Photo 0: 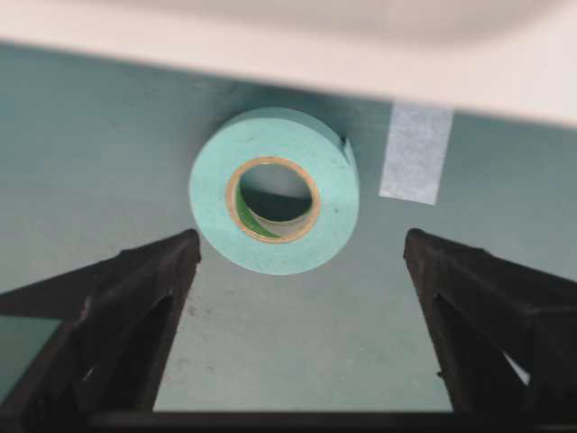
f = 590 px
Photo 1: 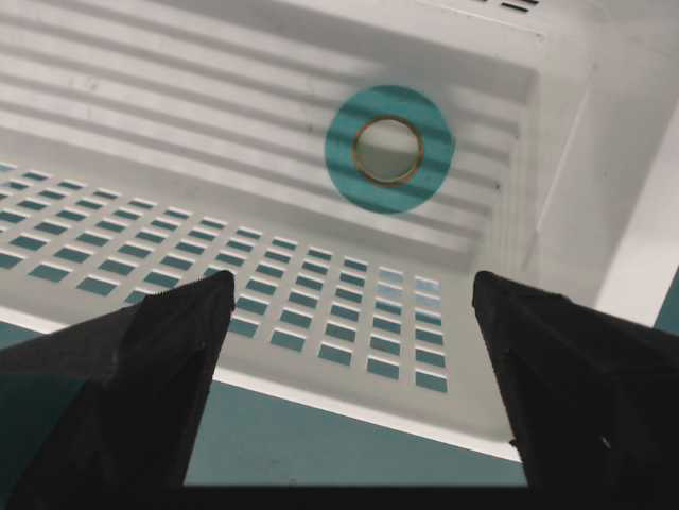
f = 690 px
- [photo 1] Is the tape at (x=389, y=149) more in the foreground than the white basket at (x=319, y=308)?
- nope
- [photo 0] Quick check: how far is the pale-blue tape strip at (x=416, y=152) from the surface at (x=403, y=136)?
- 0.6 centimeters
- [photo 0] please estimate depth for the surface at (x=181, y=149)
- 18.9 centimeters
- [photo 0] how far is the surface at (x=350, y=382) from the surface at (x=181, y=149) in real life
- 10.8 centimeters
